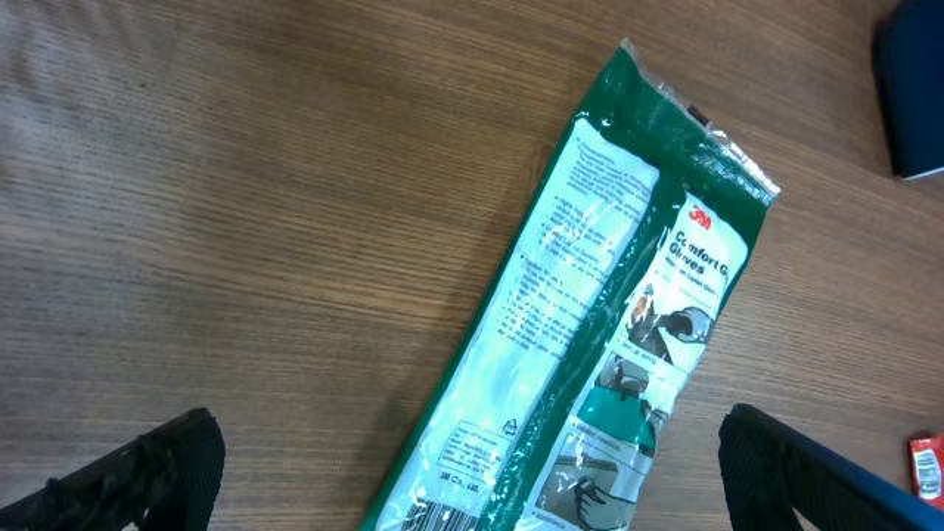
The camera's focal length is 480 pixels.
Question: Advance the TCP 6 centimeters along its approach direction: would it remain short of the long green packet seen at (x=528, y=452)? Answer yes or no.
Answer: Yes

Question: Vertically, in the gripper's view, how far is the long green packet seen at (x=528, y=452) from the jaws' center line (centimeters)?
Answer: Down by 10.6 centimeters

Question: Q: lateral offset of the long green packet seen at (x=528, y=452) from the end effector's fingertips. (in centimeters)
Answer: Right by 2.7 centimeters

